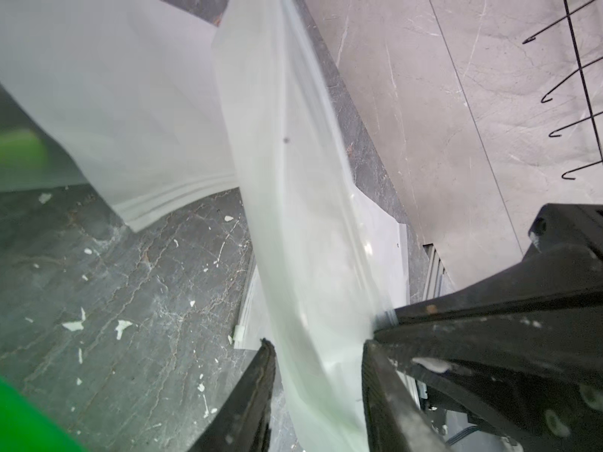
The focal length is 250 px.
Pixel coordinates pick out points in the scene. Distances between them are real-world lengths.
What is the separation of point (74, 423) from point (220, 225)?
14.8 centimetres

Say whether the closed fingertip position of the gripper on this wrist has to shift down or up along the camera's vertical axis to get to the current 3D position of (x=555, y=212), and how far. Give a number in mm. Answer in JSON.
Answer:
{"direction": "up", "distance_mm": 52}

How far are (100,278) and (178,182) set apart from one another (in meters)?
0.09

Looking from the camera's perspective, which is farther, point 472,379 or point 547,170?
point 547,170

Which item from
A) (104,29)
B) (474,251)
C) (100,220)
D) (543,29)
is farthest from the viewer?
(474,251)

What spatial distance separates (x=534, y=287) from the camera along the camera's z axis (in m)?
0.08

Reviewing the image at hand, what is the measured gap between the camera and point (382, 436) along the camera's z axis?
6.6cm

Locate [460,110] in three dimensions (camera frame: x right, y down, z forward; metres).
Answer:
(0.319, -0.216, 0.477)

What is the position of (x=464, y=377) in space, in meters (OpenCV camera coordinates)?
(0.062, 0.053, 0.094)

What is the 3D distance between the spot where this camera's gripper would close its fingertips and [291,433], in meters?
0.20

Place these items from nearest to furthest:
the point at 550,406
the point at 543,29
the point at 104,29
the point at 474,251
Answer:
the point at 550,406 < the point at 104,29 < the point at 543,29 < the point at 474,251

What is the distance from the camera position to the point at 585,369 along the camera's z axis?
0.06 metres

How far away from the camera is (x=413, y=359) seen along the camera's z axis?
0.09m

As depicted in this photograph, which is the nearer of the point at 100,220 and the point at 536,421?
the point at 536,421

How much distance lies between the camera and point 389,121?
1.822 ft

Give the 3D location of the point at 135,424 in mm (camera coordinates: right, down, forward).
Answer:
(-106, 119, 176)

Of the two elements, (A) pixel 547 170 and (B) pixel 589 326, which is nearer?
(B) pixel 589 326

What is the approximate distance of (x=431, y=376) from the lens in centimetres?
9.5

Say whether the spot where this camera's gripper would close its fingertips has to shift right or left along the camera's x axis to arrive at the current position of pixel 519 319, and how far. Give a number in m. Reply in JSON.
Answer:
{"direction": "right", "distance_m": 0.058}

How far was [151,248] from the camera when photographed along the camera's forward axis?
0.667 feet

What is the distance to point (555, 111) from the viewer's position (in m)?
0.40

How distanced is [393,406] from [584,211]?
0.10 meters

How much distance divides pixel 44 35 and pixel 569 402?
0.33 meters

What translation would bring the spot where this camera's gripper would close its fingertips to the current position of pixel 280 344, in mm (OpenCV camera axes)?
(-15, -1, 11)

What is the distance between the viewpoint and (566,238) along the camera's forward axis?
0.09 metres

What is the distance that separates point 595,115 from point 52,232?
0.70 meters

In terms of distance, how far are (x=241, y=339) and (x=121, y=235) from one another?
123 millimetres
